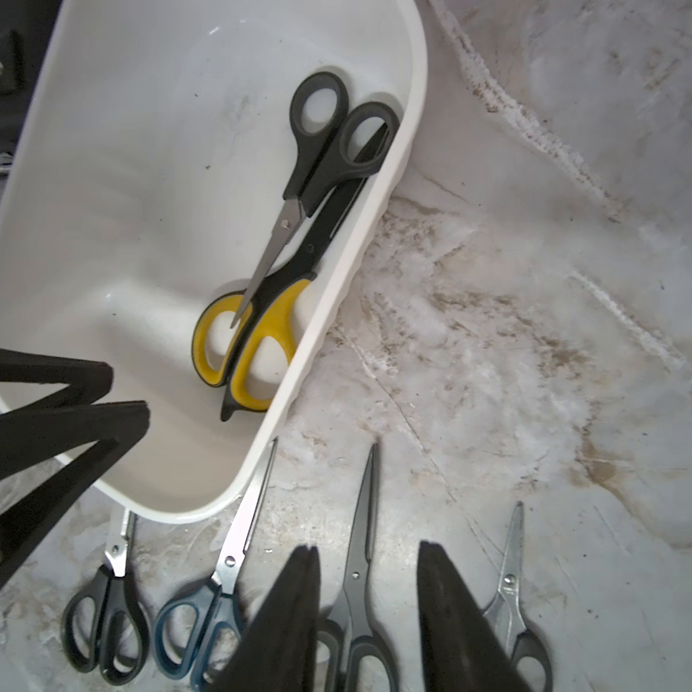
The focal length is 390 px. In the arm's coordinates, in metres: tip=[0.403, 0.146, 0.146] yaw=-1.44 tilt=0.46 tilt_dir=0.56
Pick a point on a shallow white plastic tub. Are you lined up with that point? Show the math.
Shallow white plastic tub: pixel (153, 166)
Where the gripper would land: (417, 426)
Error right in the image ≈ -0.158 m
Error up in the image ≈ 0.141 m
Image right, in the arm's axes = (cos(yaw), sin(yaw)) = (cos(-1.44), sin(-1.44)) = (0.130, -0.991)
Image up, in the arm's axes = (-sin(yaw), cos(yaw)) = (0.991, 0.130)
Move = error right × image right + error up × image up = -0.158 × (0.130, -0.991) + 0.141 × (0.991, 0.130) = (0.119, 0.175) m
Goal = tip + move = (0.403, 0.146) + (0.119, 0.175) = (0.522, 0.321) m
Distance to move = √(0.119² + 0.175²) = 0.212 m
Lined up (within 0.02 m)? 0.212 ≥ 0.02, so no
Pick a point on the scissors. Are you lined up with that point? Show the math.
Scissors: pixel (110, 589)
Where the gripper would land: (417, 426)
Error right in the image ≈ -0.213 m
Error up in the image ≈ -0.120 m
Image right, in the arm's axes = (cos(yaw), sin(yaw)) = (cos(-1.44), sin(-1.44)) = (0.130, -0.991)
Image up, in the arm's axes = (-sin(yaw), cos(yaw)) = (0.991, 0.130)
Move = error right × image right + error up × image up = -0.213 × (0.130, -0.991) + (-0.120) × (0.991, 0.130) = (-0.147, 0.195) m
Goal = tip + move = (0.403, 0.146) + (-0.147, 0.195) = (0.256, 0.341) m
Distance to move = √((-0.147)² + 0.195²) = 0.244 m
Lined up (within 0.02 m)? 0.244 ≥ 0.02, so no
